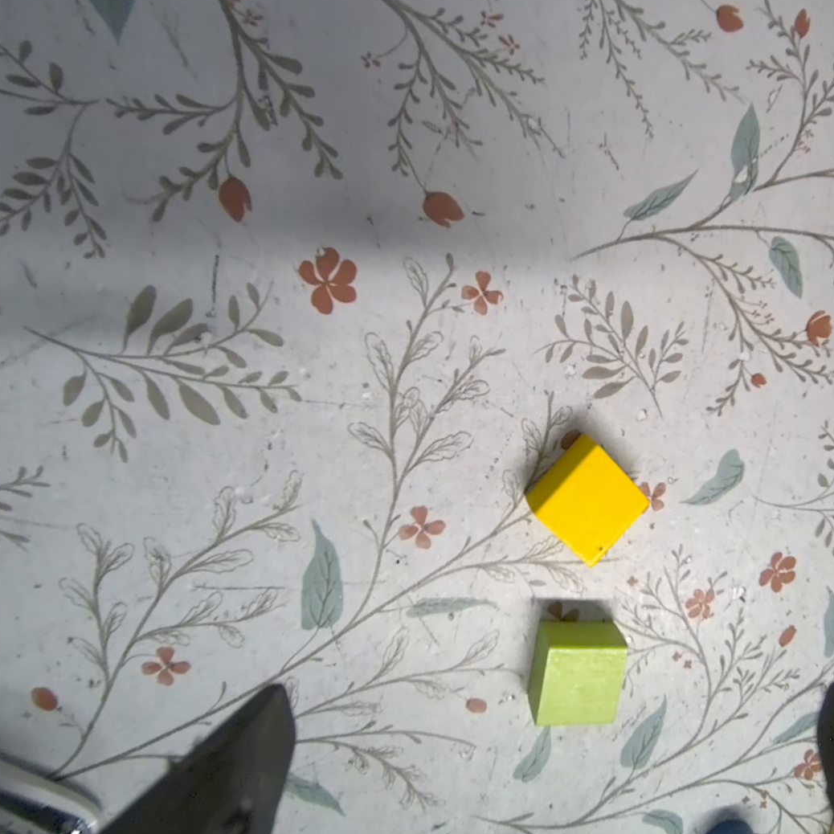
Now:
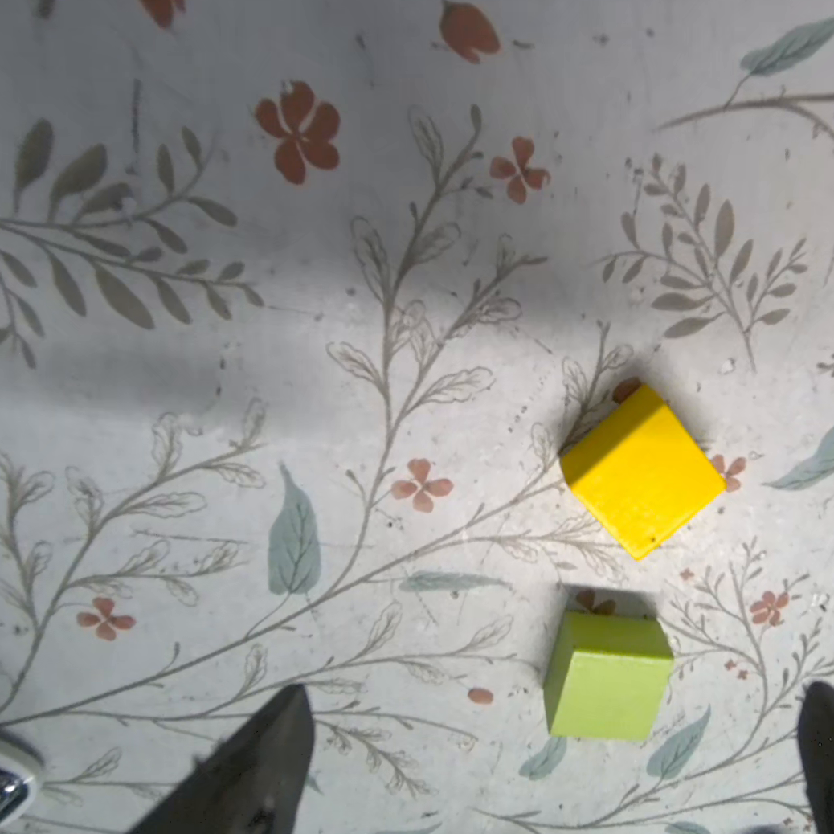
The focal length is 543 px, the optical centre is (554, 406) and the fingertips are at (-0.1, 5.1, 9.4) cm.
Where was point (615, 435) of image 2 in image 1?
[564, 473]
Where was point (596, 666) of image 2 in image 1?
[567, 660]
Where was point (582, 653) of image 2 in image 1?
[556, 649]
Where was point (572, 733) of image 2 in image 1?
[554, 728]
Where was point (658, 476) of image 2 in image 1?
[600, 501]
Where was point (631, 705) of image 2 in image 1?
[599, 691]
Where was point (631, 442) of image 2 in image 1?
[577, 476]
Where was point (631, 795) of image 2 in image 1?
[610, 788]
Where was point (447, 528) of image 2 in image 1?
[442, 560]
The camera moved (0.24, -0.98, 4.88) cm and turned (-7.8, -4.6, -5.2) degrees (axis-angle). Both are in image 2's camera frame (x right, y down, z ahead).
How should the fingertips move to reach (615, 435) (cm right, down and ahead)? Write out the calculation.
Match in image 1: (564, 473)
Lens distortion: small, but non-square pixels can throw off triangulation
Estimated depth ≈ 13.2 cm
Right of the camera = (x − centre x) × depth ÷ focal length = (615 − 554) × 13.2 ÷ 543 = 1.5 cm
Down from the camera = (y − centre y) × depth ÷ focal length = (435 − 406) × 13.2 ÷ 543 = 0.7 cm
Offset = (right, down, depth) − fingertips = (1.5, 0.7, 13.2) − (-0.1, 5.1, 9.4) = (1.6, -4.4, 3.8) cm
If I closed now, would that point be between the fingertips? no
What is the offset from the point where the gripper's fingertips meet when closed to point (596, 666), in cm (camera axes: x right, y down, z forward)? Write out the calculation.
Match in image 1: (567, 660)
Lens distortion: small
With the camera's turn undone = (567, 660) rotated by (7.8, 4.6, 5.2) degrees = (590, 578)
Disparity in y = 578 − 666 = -88 px
Pixels from centre = 578 − 406 = 172 px
Depth = (focal length × move down − pixels from centre × move ahead) ÷ disparity = (543 × (-0.98) − 172 × 4.88) ÷ (-88) = (-532.14 − 839.36) ÷ (-88) = -1371.5 ÷ (-88) = 15.6 cm
Right of the camera ≈ 1.2 cm
Down from the camera ≈ 7.0 cm
Offset = (right, down, depth) − fingertips = (1.2, 7.0, 15.6) − (-0.1, 5.1, 9.4) = (1.3, 1.9, 6.2) cm
If I closed now, would that point be between the fingertips? no
